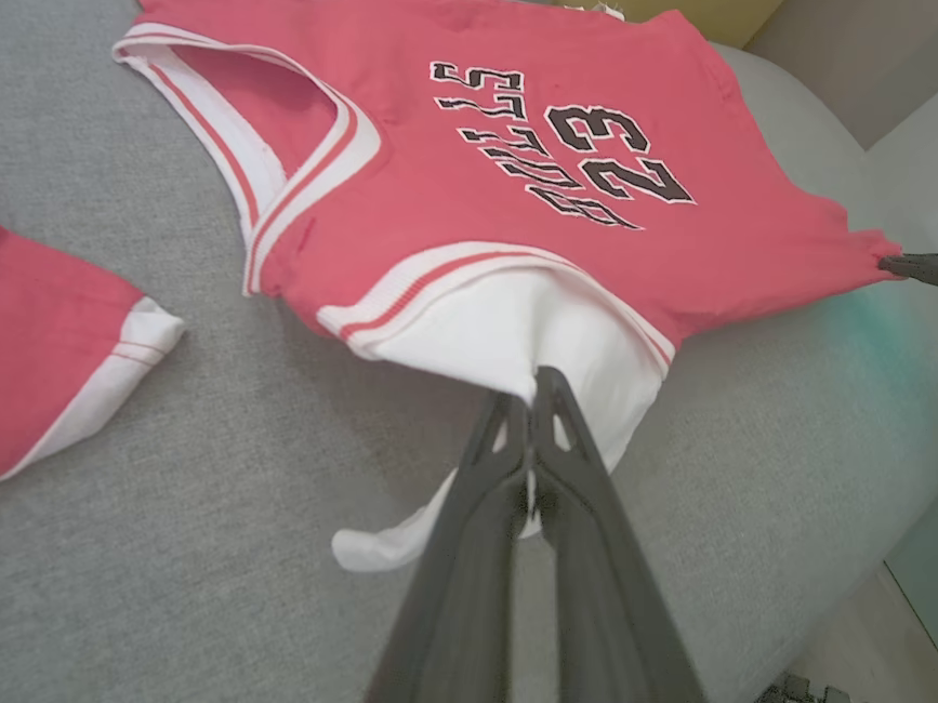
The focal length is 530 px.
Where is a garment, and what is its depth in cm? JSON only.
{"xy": [520, 203], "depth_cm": 26.2}
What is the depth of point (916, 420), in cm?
40.2
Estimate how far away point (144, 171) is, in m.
0.20
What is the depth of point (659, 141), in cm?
37.2
